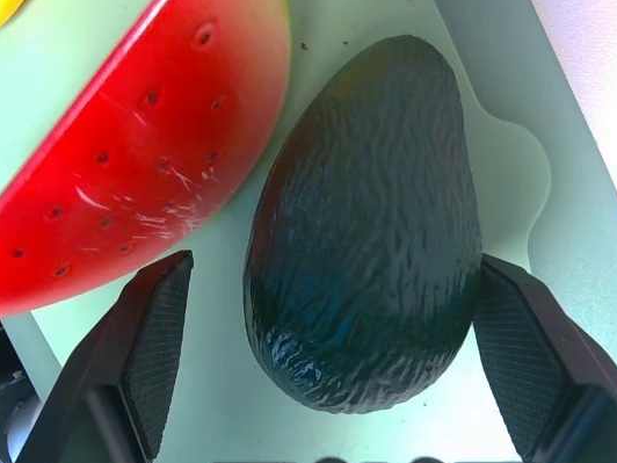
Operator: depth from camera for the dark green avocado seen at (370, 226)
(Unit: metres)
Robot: It's about 0.090 m away.
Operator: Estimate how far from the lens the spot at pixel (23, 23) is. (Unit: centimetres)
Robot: That's 15.6 cm.
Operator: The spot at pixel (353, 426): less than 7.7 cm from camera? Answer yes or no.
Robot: No
